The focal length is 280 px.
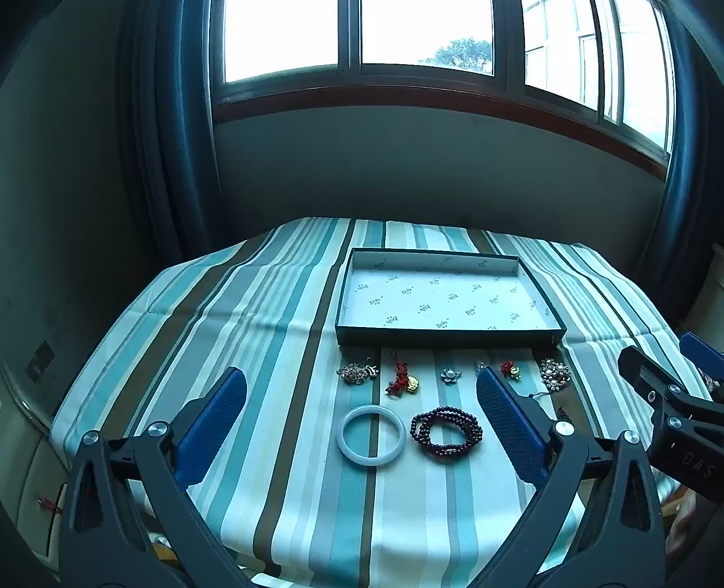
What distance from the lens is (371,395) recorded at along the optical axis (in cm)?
29.9

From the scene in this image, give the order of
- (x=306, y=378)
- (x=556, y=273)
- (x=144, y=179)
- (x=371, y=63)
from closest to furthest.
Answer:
(x=306, y=378) → (x=556, y=273) → (x=144, y=179) → (x=371, y=63)

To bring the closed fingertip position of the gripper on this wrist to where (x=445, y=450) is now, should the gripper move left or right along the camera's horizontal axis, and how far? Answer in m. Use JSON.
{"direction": "right", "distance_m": 0.083}

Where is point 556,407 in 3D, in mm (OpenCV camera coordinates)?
(239, 141, 259)

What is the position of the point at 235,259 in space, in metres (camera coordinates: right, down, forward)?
(-0.297, -0.077, 0.603)

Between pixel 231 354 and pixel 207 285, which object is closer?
pixel 231 354

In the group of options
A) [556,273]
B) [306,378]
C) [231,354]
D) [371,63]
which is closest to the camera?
[306,378]

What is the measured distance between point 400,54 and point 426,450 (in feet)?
3.730

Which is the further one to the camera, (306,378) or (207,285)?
(207,285)

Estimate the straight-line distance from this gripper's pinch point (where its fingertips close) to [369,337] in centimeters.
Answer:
21.5

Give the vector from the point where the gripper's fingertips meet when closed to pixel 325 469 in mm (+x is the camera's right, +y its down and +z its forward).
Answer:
(-35, 134, 96)

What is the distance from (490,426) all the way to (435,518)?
0.388 feet

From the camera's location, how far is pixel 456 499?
0.194 m

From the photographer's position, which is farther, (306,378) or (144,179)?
(144,179)

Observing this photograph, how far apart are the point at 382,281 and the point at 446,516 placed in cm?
37.1

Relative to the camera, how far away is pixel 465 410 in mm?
275

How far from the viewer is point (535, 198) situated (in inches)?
32.94

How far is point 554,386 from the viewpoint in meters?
0.281

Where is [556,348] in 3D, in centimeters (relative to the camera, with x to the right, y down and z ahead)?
(29.0, 8.3, 33.5)

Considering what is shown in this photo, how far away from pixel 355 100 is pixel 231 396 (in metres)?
0.907

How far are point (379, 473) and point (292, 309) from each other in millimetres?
274

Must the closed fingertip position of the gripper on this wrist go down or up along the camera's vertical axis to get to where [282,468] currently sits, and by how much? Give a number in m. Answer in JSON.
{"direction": "down", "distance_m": 0.136}

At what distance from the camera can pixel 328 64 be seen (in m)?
0.724

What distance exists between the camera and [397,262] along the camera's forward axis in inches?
20.08

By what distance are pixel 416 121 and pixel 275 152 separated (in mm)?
486

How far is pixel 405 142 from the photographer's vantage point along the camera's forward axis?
31.33 inches

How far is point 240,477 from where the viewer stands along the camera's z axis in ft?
0.686
